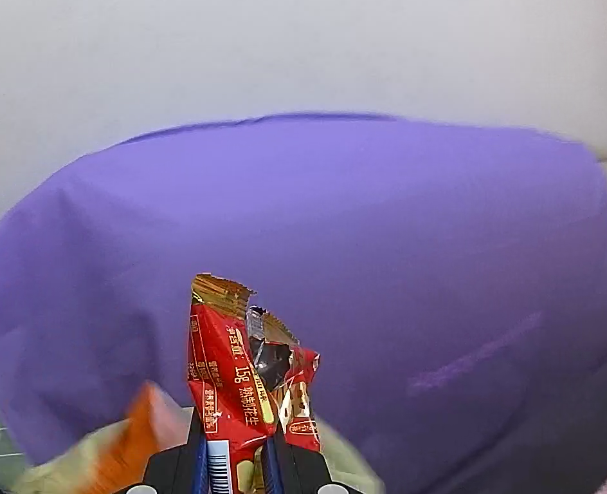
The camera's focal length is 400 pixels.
Q: Please determine how far apart the purple pillow seen at 393,248 and the spot at 31,362 are.
A: 35.4 cm
Q: Does the purple pillow seen at 393,248 lie farther from the camera than the spot at 67,337?
A: Yep
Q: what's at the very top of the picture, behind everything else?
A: it's a plain whitish wall.
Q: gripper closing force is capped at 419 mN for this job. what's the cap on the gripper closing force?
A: the closing force is capped at 419 mN.
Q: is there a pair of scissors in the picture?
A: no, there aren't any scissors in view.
Q: How much farther into the scene does the spot at 409,189 lie than the spot at 31,362?
A: 10.8 cm
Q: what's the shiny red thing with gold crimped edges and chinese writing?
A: it's a small snack packet.
